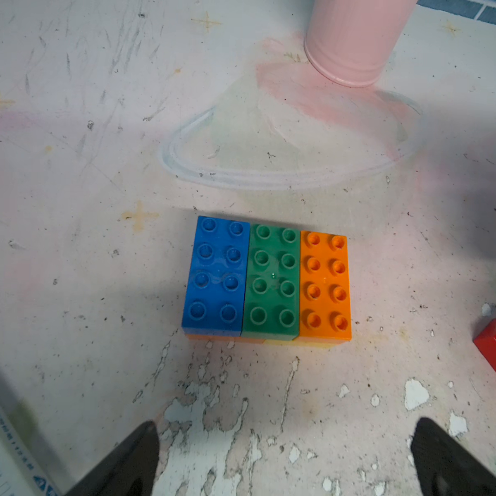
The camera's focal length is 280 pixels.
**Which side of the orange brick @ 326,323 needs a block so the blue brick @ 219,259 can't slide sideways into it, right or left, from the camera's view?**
left

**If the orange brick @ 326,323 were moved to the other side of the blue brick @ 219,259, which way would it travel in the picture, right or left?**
left

